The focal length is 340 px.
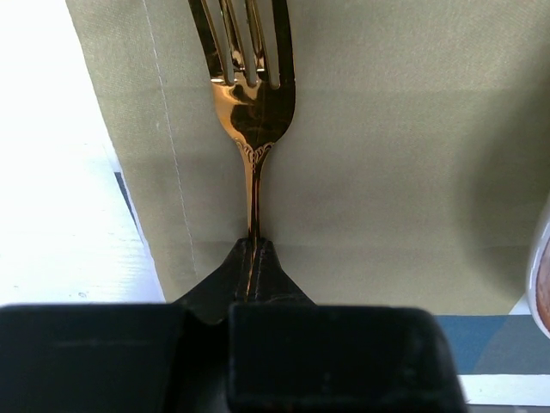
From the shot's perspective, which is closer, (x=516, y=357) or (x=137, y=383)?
(x=137, y=383)

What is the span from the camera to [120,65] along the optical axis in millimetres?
103

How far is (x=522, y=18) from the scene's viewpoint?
0.091 m

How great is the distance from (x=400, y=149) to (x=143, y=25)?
9.0cm

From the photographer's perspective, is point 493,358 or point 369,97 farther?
point 493,358

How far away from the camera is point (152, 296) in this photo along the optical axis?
17.8 centimetres

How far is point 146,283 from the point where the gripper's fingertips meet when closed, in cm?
6.5

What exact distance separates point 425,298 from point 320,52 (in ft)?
0.434

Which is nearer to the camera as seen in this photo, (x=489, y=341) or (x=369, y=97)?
(x=369, y=97)

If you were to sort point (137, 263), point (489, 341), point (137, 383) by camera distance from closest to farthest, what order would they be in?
point (137, 383) → point (137, 263) → point (489, 341)

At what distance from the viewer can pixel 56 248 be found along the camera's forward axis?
0.518 ft

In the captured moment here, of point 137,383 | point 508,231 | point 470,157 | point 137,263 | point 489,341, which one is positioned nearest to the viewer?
point 137,383

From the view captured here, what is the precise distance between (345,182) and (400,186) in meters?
0.021

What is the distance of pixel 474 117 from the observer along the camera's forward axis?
0.109m

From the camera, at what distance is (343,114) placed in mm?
110

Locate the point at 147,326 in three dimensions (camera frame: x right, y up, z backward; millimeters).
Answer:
(-12, -11, -33)

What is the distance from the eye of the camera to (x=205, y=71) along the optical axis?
0.337 ft

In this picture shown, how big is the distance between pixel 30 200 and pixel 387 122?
144 millimetres

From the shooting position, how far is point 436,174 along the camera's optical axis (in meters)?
0.123

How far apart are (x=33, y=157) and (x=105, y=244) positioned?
0.048m

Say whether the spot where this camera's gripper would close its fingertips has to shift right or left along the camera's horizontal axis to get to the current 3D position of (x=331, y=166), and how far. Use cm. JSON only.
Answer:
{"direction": "right", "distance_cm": 2.8}

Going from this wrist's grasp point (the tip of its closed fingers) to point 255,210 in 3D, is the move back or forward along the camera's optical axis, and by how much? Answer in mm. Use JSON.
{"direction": "back", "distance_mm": 18}

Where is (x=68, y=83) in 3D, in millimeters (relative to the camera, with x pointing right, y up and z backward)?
(-64, 40, -107)

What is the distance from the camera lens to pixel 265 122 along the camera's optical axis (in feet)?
0.353

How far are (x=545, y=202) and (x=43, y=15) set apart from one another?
182 millimetres

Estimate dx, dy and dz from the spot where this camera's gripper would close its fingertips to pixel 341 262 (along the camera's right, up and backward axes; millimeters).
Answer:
(39, -7, -5)

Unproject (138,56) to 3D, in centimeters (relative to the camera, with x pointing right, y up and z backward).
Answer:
(-3.9, 4.6, -10.1)
